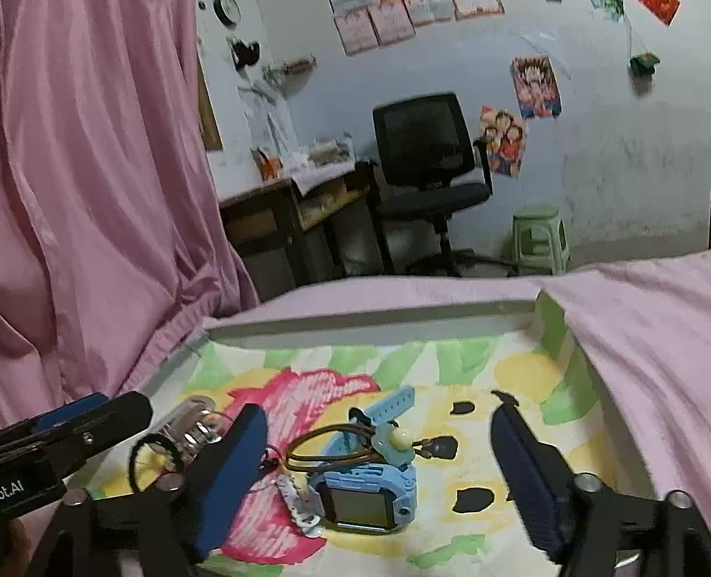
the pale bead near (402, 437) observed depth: 157 millimeters
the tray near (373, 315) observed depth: 333 millimeters
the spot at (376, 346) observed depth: 328 millimeters
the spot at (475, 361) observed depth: 277 millimeters
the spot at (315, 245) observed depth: 1995 millimeters
